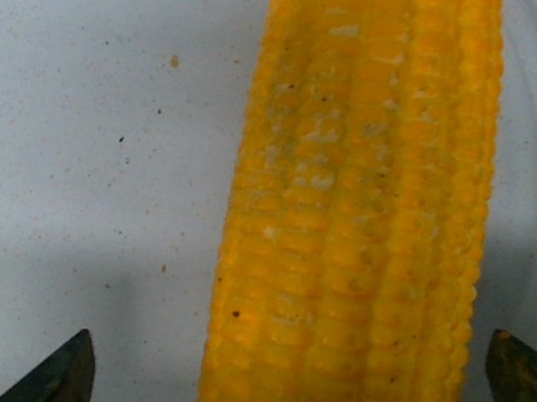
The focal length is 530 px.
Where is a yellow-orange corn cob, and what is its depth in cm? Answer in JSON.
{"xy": [335, 354], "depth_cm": 8.1}
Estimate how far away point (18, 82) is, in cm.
12.8
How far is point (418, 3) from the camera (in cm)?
8.4
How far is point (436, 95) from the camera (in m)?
0.083
